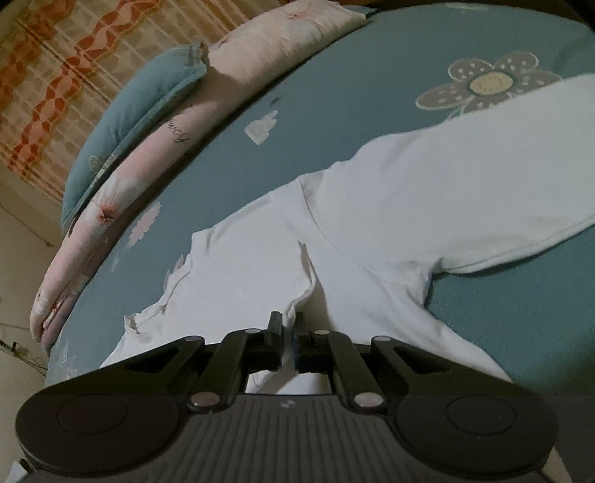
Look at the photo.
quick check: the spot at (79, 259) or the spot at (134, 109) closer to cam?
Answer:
spot at (134, 109)
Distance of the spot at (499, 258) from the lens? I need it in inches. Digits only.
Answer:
4.1
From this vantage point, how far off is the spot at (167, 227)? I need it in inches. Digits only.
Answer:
18.2
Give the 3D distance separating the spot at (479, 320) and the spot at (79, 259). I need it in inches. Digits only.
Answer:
40.5
